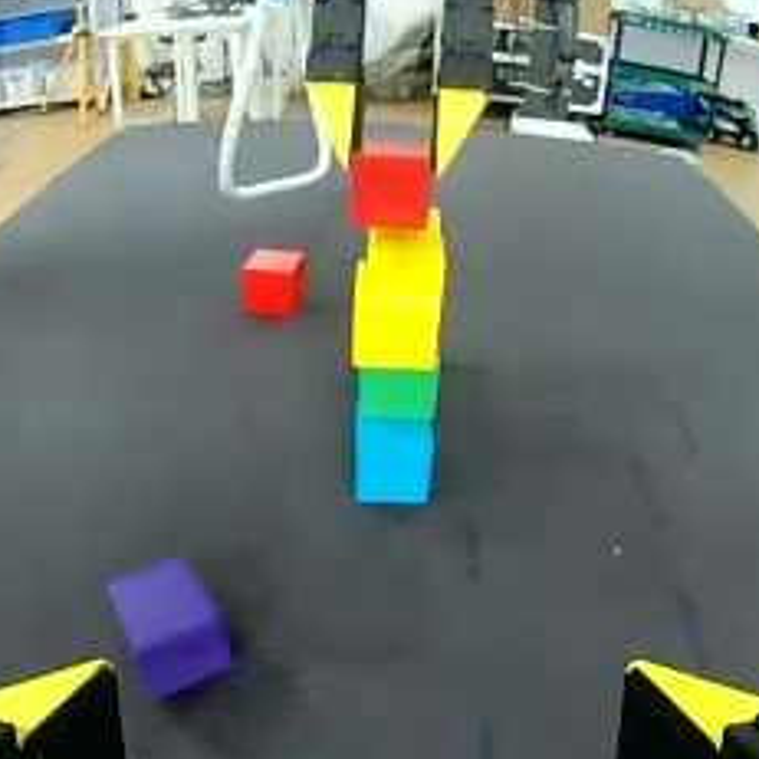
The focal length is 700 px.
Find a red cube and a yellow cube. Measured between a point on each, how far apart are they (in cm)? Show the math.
Red cube: at (392, 172), depth ~ 25.5 cm
Yellow cube: at (392, 323), depth ~ 24.4 cm
Gap in the image plane ~ 6.2 cm
Depth gap = 25.5 - 24.4 = 1.1 cm
Straight-line distance = sqrt(gap in the image plane**2 + depth gap**2) = sqrt(6.2**2 + 1.1**2) = 6.3 cm
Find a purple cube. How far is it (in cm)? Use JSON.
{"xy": [172, 625], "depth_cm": 19.5}
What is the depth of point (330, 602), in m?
0.24
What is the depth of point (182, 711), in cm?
20.3
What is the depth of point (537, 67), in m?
2.27
